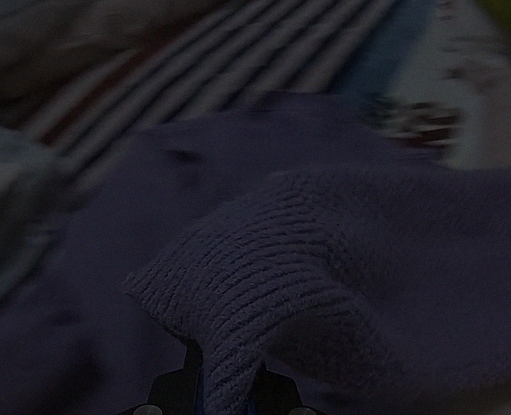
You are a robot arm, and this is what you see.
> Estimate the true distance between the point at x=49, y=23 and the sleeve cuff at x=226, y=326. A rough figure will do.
0.81 m
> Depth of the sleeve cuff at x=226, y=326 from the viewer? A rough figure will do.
0.09 m
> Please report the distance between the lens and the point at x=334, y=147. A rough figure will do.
0.41 m
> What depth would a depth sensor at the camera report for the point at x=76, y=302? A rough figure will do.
0.30 m
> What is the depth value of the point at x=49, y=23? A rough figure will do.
0.63 m
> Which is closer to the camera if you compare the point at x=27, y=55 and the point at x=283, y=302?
the point at x=283, y=302
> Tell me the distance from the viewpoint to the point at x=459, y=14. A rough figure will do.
0.56 m
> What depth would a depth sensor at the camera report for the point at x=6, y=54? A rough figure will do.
0.58 m
